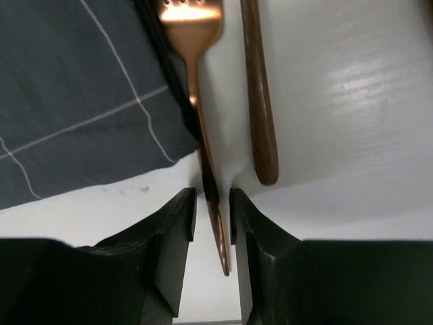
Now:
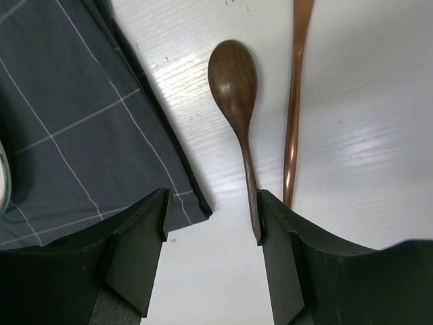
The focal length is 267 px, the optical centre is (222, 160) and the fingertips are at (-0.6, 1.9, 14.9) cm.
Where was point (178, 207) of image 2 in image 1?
[142, 128]
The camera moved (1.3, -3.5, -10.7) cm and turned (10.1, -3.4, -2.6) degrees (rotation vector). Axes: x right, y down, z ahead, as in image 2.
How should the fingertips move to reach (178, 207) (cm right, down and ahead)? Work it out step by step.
Same point in image 1: (142, 128)
Lens distortion: small
With the camera's turn undone = (142, 128) rotated by (-10.1, 3.4, 2.6) degrees = (160, 172)
Disparity in y = 172 - 207 = -35 px
Pixels from centre = 172 - 160 = 12 px
Depth = (focal length * move down - pixels from centre * move ahead) / disparity = (267 * (-3.5) - 12 * (-10.7)) / (-35) = (-934.5 - (-128.4)) / (-35) = -806.1 / (-35) = 23.0 cm
Right of the camera = (x - centre x) * depth / focal length = (178 - 222) * 23.0 / 267 = -3.8 cm
Down from the camera = (y - centre y) * depth / focal length = (207 - 160) * 23.0 / 267 = 4.0 cm
From the fingertips = (right, down, depth) - fingertips = (-3.8, 4.0, 23.0) - (-0.6, 1.9, 14.9) = (-3.2, 2.1, 8.1) cm
Would closing now pinch that exact spot? no
